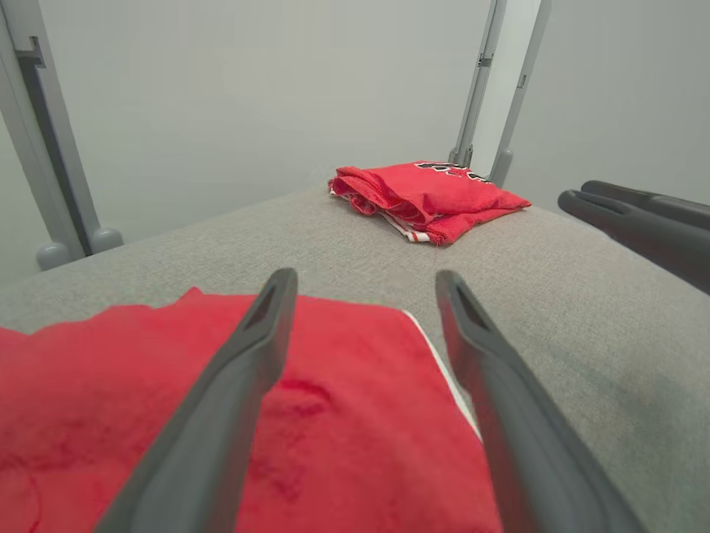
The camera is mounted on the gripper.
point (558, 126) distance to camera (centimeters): 74.1
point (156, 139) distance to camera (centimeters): 54.4
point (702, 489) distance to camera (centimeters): 17.8
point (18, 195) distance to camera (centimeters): 46.5
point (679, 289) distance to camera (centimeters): 33.2
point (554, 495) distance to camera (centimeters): 4.9
